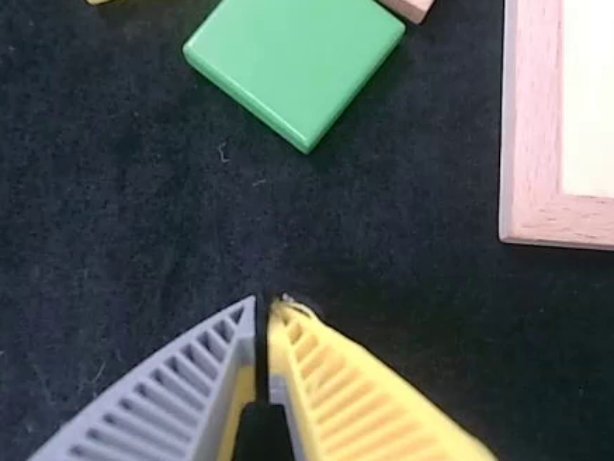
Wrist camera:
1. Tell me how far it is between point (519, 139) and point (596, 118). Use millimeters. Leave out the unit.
20
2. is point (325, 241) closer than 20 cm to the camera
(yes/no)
Yes
